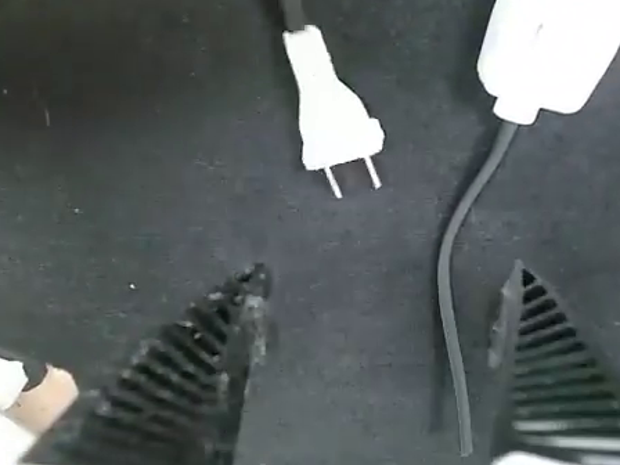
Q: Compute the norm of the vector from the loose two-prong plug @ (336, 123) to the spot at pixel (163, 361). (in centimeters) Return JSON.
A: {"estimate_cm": 9.9}
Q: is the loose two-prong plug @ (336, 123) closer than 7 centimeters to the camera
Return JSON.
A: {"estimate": false}
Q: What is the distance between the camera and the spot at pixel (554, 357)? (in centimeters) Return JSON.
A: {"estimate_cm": 10.0}
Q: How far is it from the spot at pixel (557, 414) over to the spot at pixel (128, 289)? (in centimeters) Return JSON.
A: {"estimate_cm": 16.6}
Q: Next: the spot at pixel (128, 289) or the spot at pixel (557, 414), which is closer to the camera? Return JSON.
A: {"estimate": "spot at pixel (557, 414)"}
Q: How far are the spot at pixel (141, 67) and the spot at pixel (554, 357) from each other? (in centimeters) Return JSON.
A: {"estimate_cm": 13.8}
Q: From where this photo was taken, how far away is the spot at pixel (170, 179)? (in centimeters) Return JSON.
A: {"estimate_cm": 20.0}
